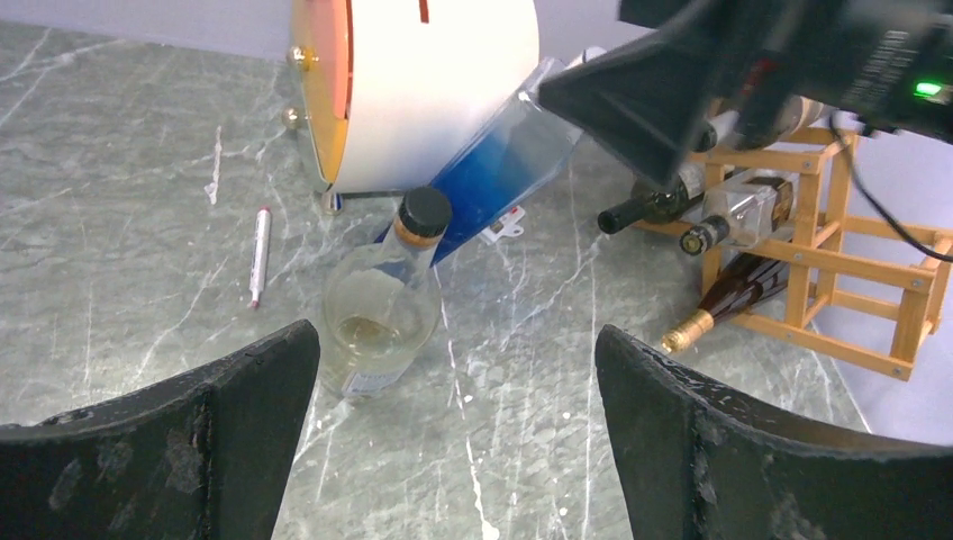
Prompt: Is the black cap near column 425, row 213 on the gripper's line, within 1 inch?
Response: No

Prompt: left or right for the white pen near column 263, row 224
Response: left

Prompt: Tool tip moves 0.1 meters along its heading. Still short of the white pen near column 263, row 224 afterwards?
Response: Yes

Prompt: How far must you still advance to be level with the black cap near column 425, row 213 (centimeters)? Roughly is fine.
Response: 11

